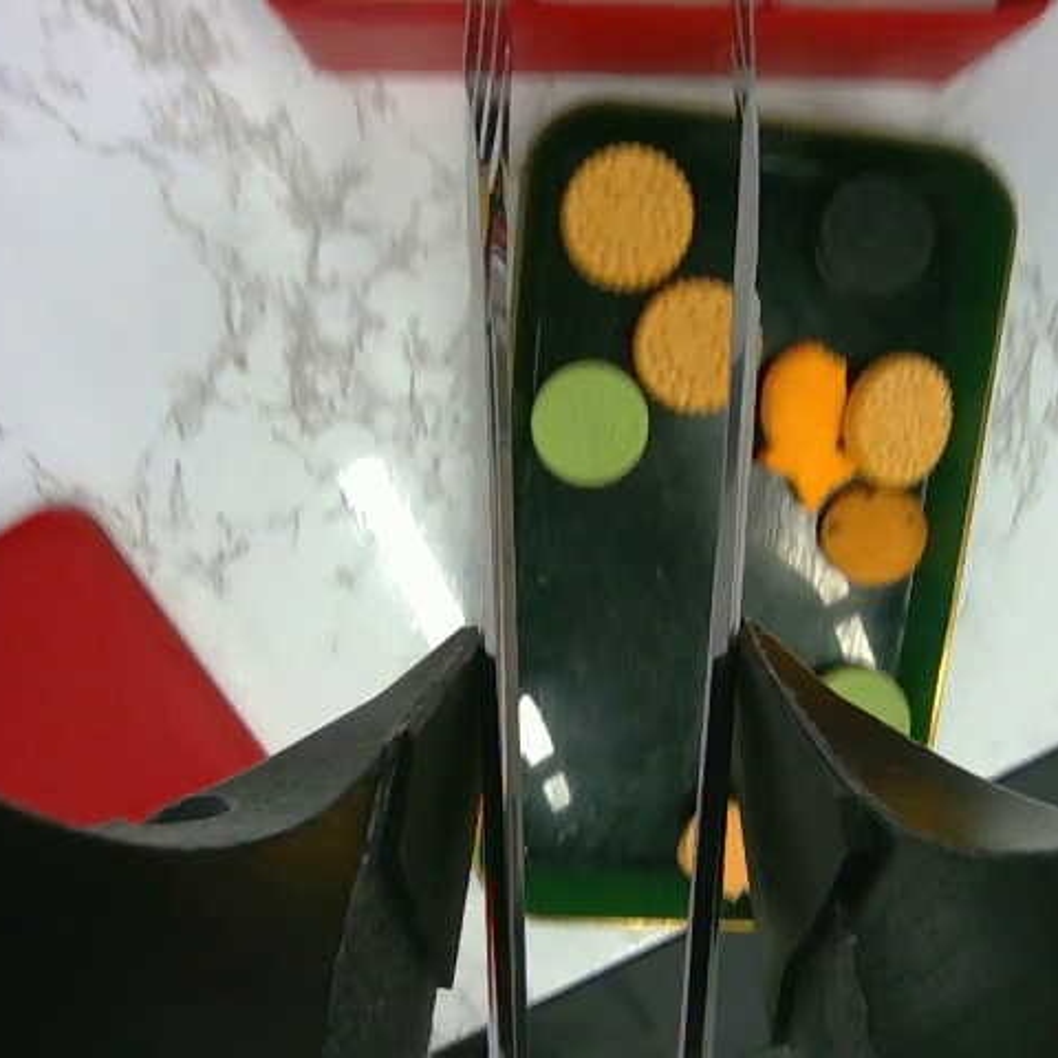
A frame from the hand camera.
- Say someone nudges the red tray near column 54, row 693 straight away from the middle of the picture. Would it slide right or left?
- Left
- If this photo were mirrored side-to-side, on which side of centre would the red tray near column 54, row 693 be: right or left?
- Right
